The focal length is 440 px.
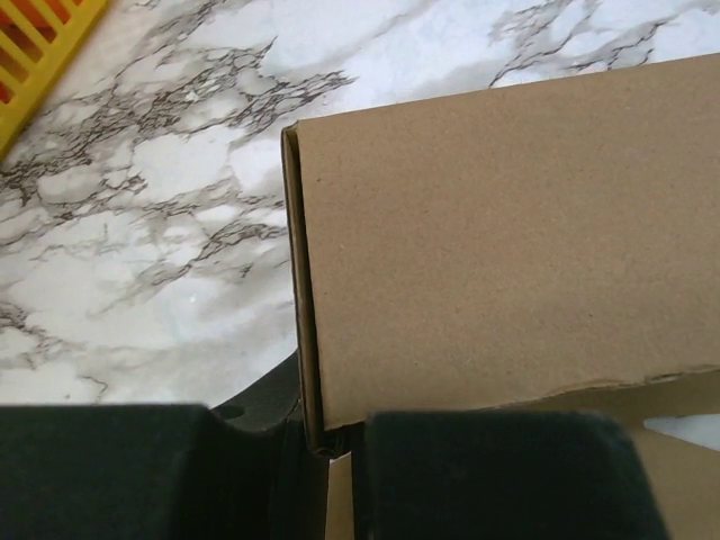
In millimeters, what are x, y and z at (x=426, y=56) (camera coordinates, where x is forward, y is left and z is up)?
(226, -33, 113)

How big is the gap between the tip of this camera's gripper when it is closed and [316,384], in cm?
7.2

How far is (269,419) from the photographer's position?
0.071 metres

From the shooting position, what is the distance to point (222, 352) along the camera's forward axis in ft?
0.645

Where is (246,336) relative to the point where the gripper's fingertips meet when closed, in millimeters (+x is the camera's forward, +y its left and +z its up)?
(48, 46, -9)

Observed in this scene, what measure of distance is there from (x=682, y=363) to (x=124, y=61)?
0.311 metres

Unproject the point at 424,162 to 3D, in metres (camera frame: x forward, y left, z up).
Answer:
(0.083, -0.012, 0.021)

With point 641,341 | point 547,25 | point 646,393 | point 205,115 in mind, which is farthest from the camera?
point 205,115

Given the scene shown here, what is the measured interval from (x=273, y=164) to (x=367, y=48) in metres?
0.081

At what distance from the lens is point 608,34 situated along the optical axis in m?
0.212

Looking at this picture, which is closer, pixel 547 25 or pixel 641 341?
pixel 641 341

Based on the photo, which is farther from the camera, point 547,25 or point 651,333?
point 547,25

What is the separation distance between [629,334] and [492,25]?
210mm

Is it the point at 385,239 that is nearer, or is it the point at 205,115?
the point at 385,239

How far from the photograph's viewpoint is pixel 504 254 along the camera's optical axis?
7.6 centimetres

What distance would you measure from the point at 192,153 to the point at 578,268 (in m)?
0.213

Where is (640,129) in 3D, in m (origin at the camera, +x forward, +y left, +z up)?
(0.081, -0.052, 0.027)

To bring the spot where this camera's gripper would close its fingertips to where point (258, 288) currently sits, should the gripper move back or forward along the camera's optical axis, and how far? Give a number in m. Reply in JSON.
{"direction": "forward", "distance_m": 0.054}

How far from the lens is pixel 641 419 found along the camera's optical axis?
157 mm

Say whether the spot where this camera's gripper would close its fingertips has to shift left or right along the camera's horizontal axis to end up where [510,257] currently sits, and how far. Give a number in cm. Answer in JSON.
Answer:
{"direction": "right", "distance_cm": 3.2}

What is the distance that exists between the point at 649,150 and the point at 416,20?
19.3cm

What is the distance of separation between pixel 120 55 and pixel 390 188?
266mm

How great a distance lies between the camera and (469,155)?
0.272 ft

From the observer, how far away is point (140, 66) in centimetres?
26.0

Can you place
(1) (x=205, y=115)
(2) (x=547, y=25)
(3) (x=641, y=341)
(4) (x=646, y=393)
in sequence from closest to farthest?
(3) (x=641, y=341) < (4) (x=646, y=393) < (2) (x=547, y=25) < (1) (x=205, y=115)

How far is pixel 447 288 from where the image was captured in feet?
0.246

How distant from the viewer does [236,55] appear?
24.9 centimetres
